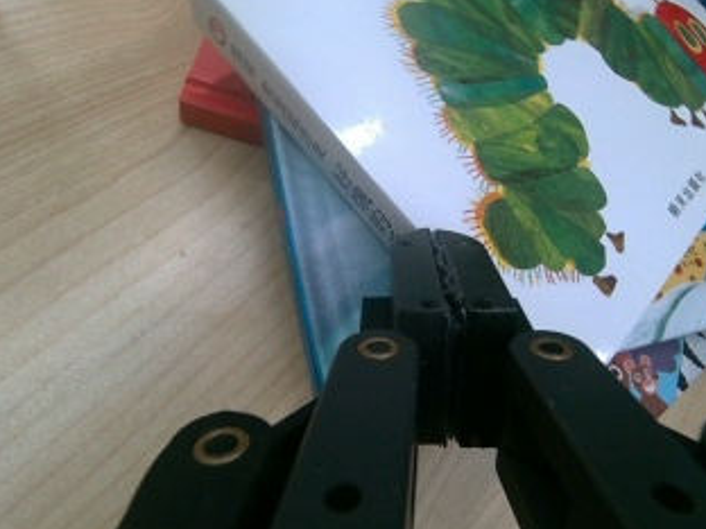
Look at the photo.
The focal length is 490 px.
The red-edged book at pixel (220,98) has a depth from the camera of 0.143 m.
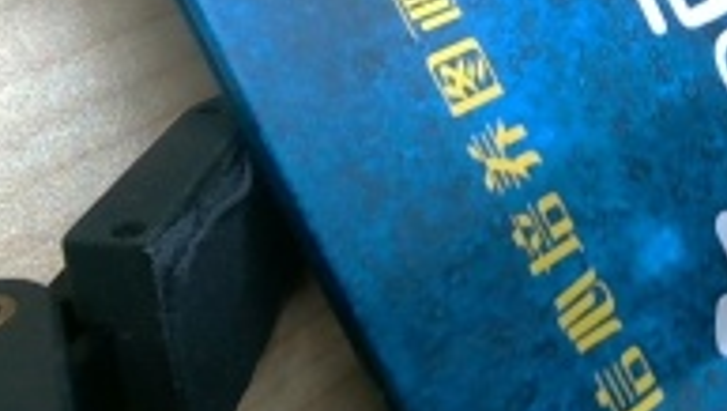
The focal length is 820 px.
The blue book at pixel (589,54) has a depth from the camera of 0.090 m.
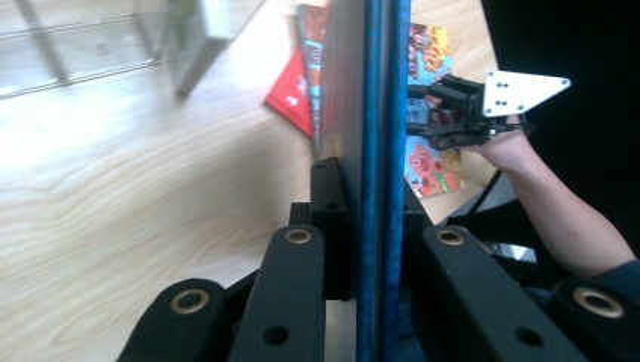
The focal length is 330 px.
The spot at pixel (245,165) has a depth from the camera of 0.363 m.
